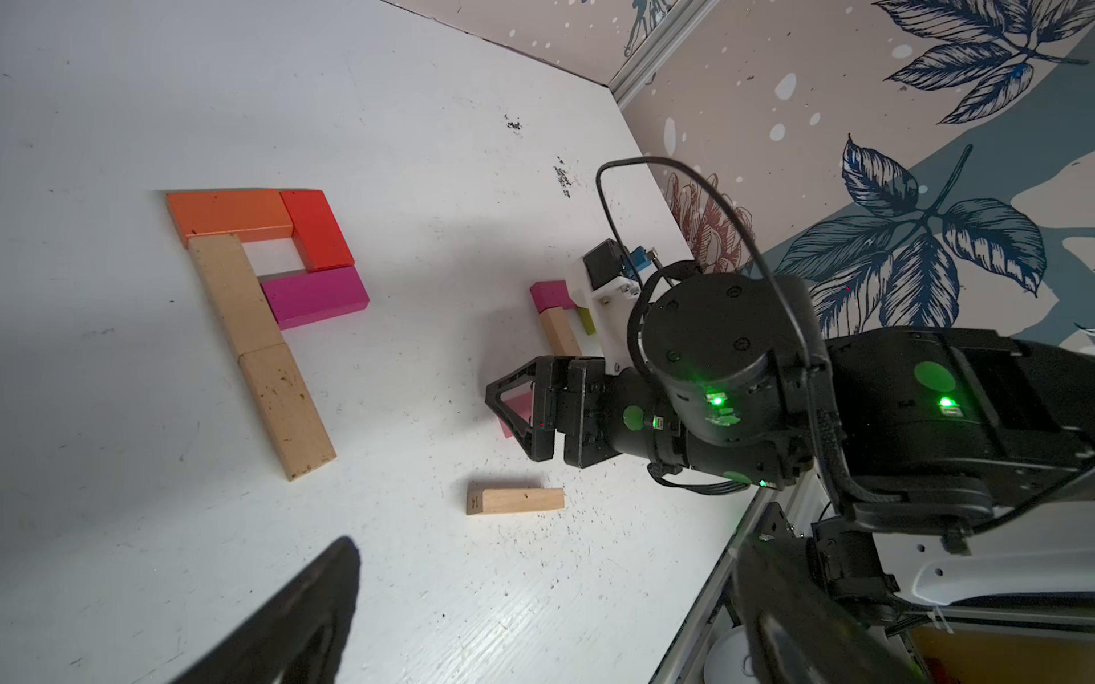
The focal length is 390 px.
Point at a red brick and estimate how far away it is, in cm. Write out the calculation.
Pixel: (316, 229)
Edges: (296, 190), (332, 269)
Size in the image = sqrt((332 - 296)^2 + (269 - 190)^2) = 87 px
Physical size ≈ 6.1 cm
Distance = focal length * physical size / size in the image = 390 * 6.1 / 87 = 27.3 cm
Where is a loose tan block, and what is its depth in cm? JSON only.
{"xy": [515, 499], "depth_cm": 28.7}
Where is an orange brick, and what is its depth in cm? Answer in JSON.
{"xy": [229, 213], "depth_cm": 24.8}
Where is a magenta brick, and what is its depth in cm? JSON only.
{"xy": [313, 295], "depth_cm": 26.1}
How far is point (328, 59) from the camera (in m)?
0.363
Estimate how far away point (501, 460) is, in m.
0.320
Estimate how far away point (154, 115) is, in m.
0.256
